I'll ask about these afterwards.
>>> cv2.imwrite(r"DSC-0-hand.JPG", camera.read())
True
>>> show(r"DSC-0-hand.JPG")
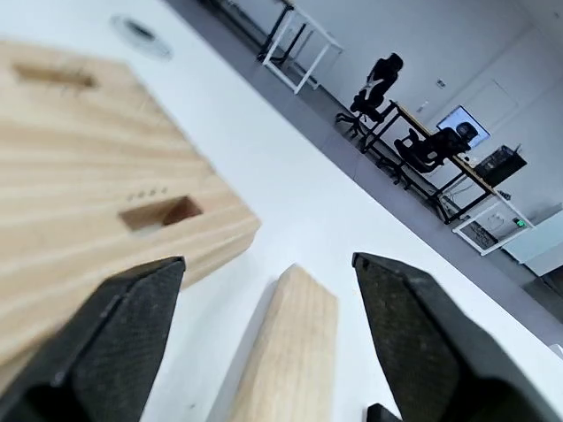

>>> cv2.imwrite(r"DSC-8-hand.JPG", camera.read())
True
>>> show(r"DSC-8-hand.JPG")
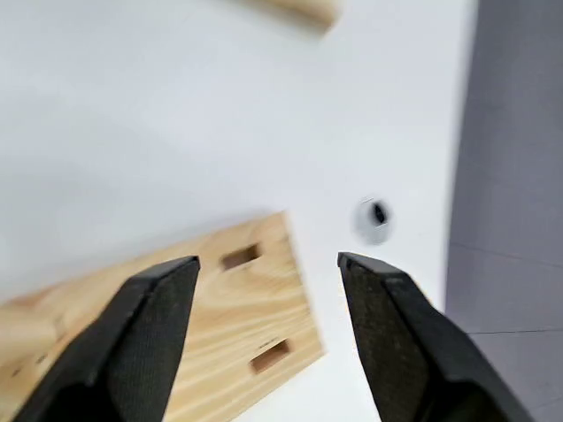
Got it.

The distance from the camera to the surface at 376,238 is 27.9 cm.
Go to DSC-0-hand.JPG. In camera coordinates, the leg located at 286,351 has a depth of 13.1 cm.
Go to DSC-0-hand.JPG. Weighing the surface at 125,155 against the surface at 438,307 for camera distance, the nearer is the surface at 438,307.
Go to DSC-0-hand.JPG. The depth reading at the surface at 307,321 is 15.3 cm.
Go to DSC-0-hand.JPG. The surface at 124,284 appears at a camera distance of 6.5 cm.
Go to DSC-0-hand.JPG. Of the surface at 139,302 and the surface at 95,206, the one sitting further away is the surface at 95,206.
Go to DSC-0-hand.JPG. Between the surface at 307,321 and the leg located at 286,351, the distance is 2.6 cm.
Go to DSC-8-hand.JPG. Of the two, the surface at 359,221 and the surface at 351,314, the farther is the surface at 359,221.
